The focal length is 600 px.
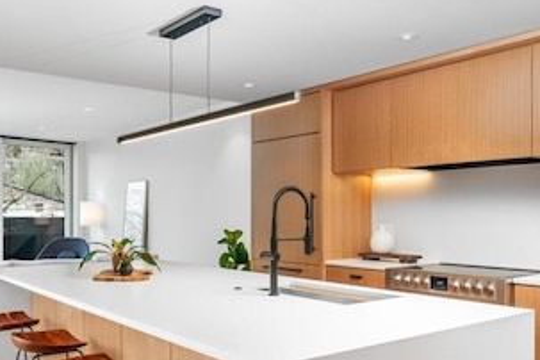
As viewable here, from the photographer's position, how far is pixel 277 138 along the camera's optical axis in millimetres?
5452

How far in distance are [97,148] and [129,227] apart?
177 cm

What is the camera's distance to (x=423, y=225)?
15.7 feet

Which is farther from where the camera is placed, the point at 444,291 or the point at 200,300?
the point at 444,291

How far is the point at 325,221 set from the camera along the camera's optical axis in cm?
483

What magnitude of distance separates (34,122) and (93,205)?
66.8 inches

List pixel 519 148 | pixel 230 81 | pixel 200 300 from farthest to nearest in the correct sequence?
1. pixel 230 81
2. pixel 519 148
3. pixel 200 300

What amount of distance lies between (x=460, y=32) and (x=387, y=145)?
3.48 feet

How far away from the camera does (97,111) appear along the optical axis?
23.7 feet

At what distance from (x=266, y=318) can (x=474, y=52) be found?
103 inches

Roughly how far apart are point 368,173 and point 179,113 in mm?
3289

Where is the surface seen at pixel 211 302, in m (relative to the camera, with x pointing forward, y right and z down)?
(2.45, -0.25, 0.51)

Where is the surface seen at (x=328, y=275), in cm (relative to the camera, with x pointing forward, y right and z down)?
(473, 46, 77)

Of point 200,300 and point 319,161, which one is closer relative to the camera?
point 200,300

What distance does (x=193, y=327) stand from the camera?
189 centimetres

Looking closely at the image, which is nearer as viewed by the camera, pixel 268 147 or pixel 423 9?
pixel 423 9

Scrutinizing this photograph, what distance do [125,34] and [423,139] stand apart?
6.98 feet

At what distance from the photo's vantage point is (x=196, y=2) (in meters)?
3.06

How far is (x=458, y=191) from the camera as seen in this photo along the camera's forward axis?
4.58 metres

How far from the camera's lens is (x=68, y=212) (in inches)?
391

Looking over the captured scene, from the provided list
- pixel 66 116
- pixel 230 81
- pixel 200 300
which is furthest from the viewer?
pixel 66 116

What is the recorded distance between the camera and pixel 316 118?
5073 mm

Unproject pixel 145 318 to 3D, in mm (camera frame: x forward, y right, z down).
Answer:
(2041, -442, 488)
